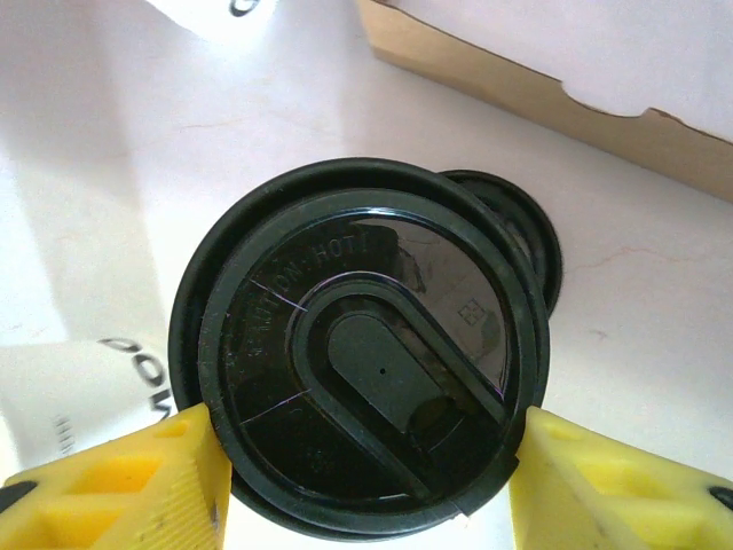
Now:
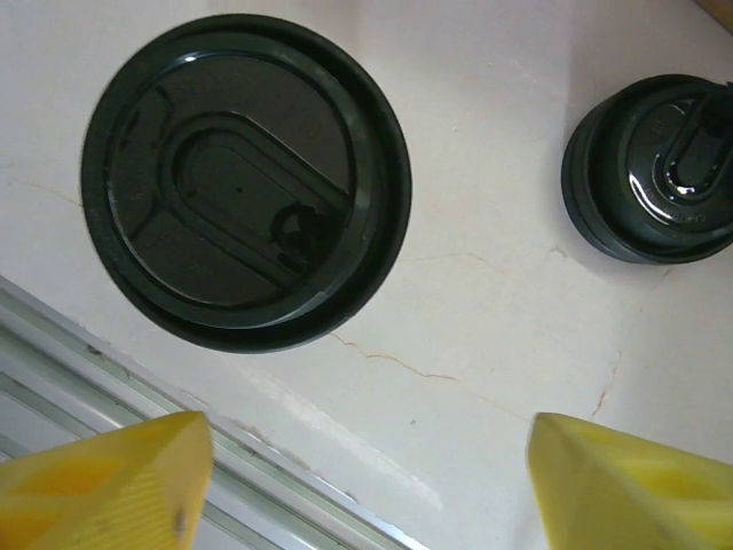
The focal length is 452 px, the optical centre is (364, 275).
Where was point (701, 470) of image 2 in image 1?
on the gripper
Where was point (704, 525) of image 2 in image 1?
on the gripper
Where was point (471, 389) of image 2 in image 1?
hidden
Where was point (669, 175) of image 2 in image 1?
hidden
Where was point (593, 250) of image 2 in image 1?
hidden
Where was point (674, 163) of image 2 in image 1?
hidden
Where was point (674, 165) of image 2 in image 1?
hidden
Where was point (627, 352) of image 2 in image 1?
hidden
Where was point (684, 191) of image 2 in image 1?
hidden
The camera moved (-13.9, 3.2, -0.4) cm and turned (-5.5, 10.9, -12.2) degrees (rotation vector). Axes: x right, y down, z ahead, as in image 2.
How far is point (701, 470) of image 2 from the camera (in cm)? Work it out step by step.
Same point in image 1: it moves with the camera, so can't triangulate
Depth by eye ≈ 6.8 cm
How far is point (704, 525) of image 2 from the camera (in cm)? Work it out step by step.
Same point in image 1: it moves with the camera, so can't triangulate
Depth by eye ≈ 5.8 cm
